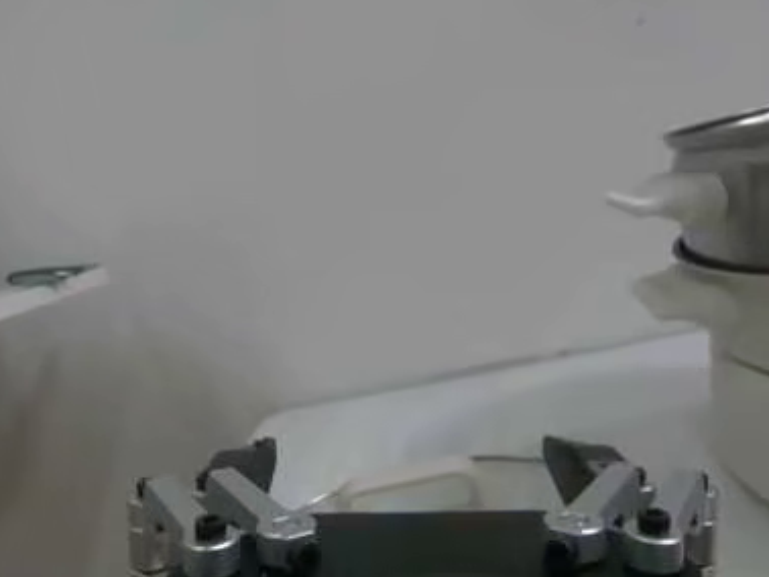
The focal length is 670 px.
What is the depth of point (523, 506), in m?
0.452
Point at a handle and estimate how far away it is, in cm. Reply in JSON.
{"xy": [684, 196], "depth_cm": 34.9}
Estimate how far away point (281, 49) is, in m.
0.706
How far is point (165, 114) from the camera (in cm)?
73.3
